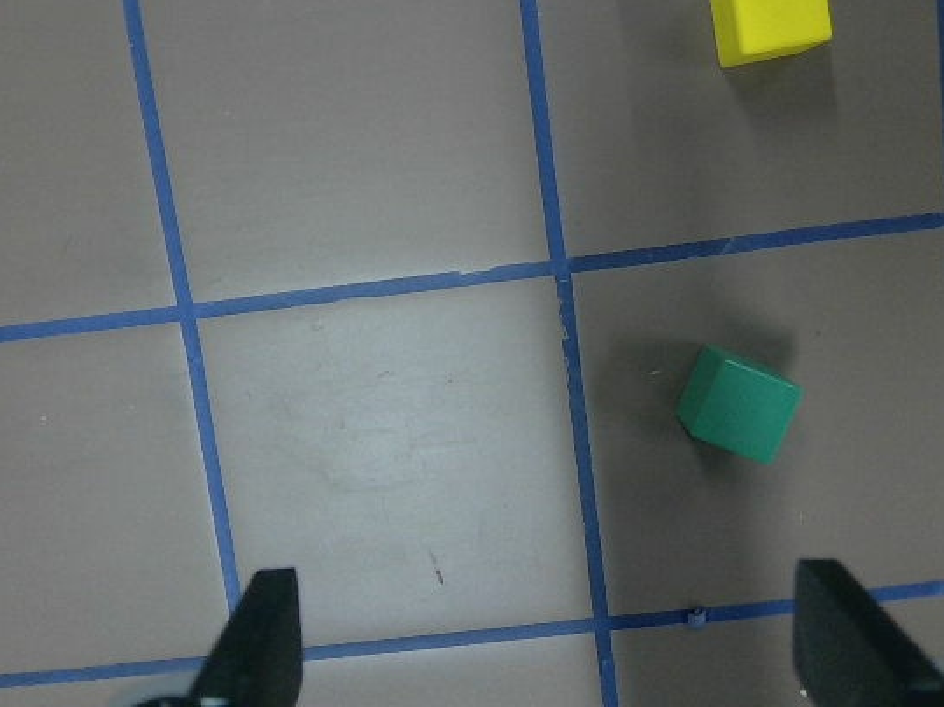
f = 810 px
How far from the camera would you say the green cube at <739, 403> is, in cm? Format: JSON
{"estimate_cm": 46}

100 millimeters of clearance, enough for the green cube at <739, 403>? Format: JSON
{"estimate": true}

